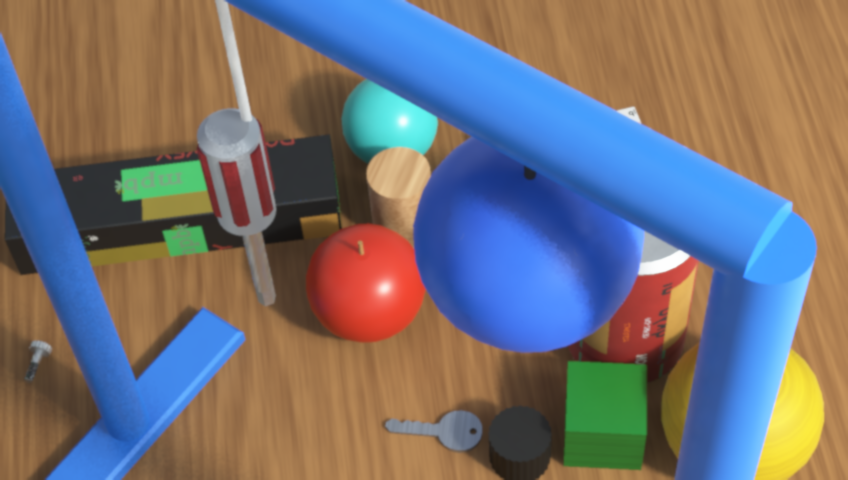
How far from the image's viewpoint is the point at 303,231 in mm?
971

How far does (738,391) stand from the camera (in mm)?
447

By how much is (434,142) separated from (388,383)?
6.62 inches

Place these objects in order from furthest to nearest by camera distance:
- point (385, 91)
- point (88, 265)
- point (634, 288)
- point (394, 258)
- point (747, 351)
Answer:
point (385, 91)
point (394, 258)
point (634, 288)
point (88, 265)
point (747, 351)

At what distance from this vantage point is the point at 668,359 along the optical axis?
90.0 cm

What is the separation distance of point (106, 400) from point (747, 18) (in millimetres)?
475

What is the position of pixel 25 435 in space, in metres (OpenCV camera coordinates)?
(-0.219, 0.107, 0.915)

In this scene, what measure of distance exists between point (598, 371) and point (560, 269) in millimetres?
430

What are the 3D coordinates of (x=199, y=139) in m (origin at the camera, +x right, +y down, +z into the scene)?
(-0.072, -0.032, 0.538)

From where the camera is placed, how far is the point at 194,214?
945mm

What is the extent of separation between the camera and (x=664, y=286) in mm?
829

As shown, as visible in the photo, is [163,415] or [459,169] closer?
[459,169]

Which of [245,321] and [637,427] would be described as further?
[245,321]

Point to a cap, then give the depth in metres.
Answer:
(520, 443), 0.869 metres

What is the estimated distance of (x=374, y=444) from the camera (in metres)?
0.902

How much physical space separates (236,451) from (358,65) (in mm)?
493

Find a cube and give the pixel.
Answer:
(605, 415)

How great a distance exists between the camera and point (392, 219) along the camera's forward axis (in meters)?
0.946

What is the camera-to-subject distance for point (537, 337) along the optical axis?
18.35 inches
